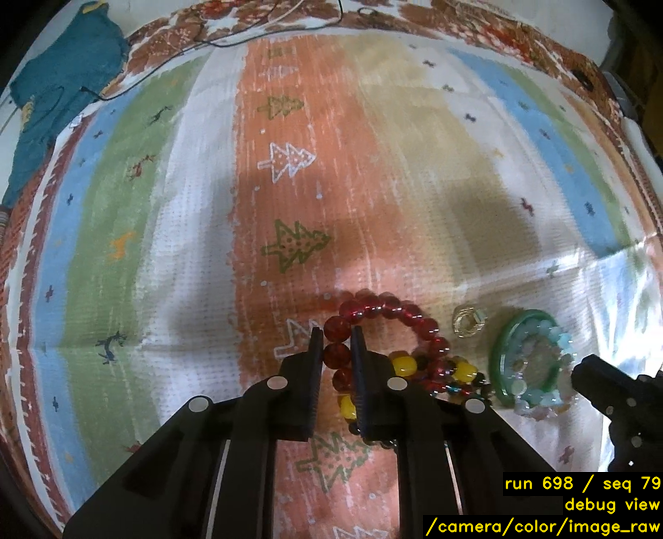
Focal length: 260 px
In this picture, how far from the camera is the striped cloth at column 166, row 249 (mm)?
Approximately 147mm.
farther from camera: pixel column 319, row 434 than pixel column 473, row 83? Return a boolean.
False
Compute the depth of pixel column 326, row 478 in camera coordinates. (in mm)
Approximately 108mm.
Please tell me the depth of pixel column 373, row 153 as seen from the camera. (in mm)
Approximately 178mm.
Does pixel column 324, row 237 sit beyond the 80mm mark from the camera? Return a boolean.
True
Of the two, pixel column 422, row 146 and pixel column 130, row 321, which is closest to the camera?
Pixel column 130, row 321.
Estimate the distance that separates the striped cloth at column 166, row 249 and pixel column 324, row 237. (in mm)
Approximately 110mm.
